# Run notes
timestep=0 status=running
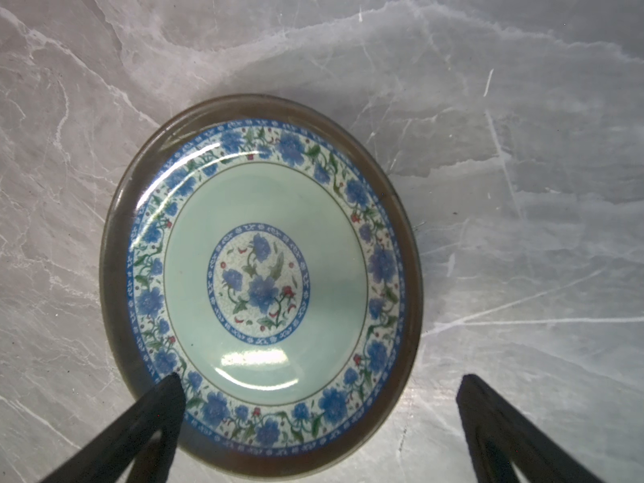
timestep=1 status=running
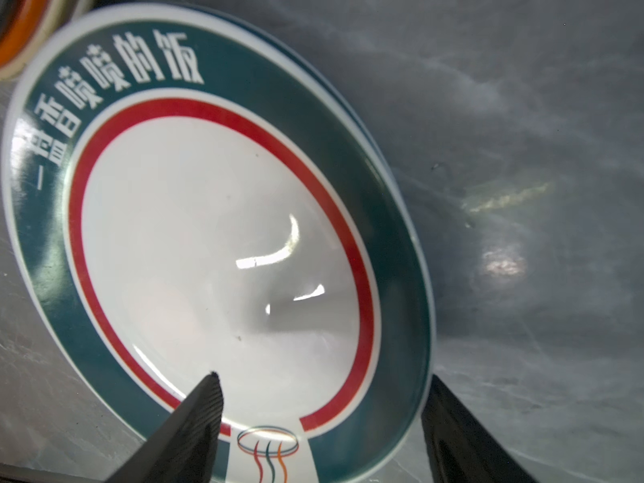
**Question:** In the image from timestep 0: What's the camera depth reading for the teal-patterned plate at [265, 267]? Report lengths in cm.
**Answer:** ~12.8 cm.

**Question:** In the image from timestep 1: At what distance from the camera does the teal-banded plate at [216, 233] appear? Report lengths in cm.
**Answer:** ~10.8 cm.

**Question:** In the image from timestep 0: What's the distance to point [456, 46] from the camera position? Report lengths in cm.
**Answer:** ~12.7 cm.

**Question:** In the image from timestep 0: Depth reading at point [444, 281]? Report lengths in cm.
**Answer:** ~13.9 cm.

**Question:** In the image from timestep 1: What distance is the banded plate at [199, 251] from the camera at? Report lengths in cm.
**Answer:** ~11.4 cm.

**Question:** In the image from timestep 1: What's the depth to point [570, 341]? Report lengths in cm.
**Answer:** ~9.7 cm.

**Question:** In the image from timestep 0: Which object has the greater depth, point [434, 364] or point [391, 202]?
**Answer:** Point [434, 364].

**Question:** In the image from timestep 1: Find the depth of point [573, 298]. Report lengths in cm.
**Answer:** ~9.2 cm.

